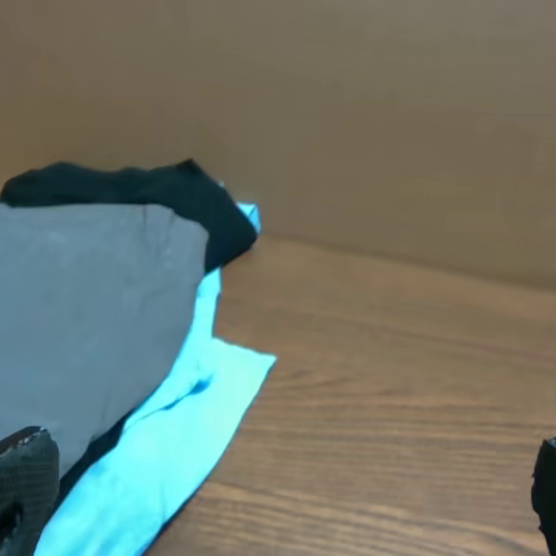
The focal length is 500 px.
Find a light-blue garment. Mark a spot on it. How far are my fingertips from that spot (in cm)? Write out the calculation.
Where the fingertips would meet: pixel (295, 456), depth ≈ 9.5 cm
Light-blue garment: pixel (132, 491), depth ≈ 25.5 cm
Ahead = object depth − fingertip depth = 25.5 − 9.5 = 16.0 cm
Right of the fingertips ≈ -8.5 cm
Down from the fingertips ≈ 7.5 cm
Total distance = √(ahead² + right² + down²) = √(16.0² + (-8.5)² + 7.5²) = 19.6 cm
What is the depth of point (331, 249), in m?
0.625
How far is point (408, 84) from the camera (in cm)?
54.1
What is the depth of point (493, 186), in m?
0.593
